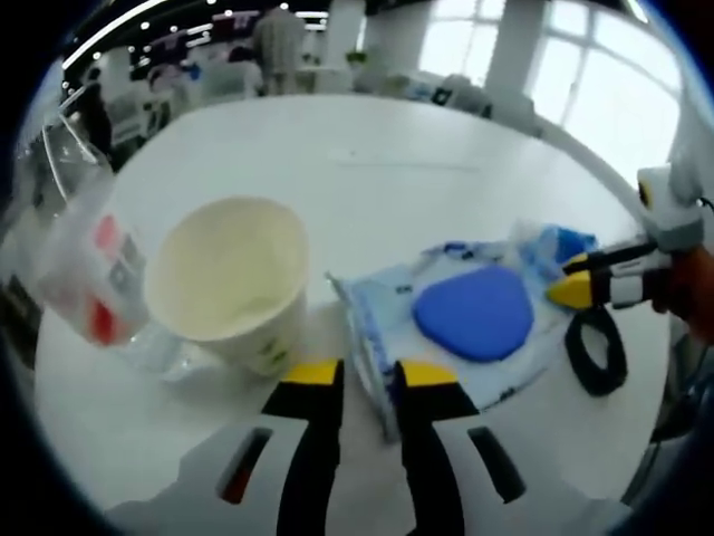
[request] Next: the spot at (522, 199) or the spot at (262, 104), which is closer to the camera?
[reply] the spot at (522, 199)
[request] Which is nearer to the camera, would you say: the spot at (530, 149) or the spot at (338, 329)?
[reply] the spot at (338, 329)
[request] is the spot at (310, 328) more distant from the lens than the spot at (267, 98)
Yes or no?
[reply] no
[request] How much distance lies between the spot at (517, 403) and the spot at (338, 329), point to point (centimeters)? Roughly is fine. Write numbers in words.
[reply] thirteen centimetres
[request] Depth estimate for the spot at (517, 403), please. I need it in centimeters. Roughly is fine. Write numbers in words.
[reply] twelve centimetres
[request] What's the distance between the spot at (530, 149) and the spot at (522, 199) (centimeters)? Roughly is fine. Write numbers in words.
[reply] sixty-six centimetres
